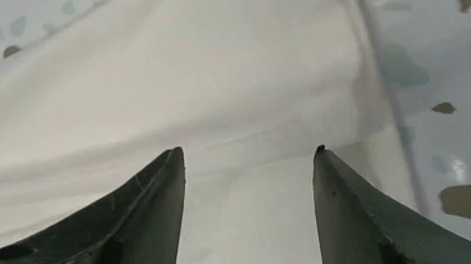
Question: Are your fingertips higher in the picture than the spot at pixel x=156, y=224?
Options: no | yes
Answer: yes

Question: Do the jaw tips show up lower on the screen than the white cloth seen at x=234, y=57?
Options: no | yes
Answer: yes

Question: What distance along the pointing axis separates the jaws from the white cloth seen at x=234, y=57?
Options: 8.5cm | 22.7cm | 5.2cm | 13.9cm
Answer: 8.5cm

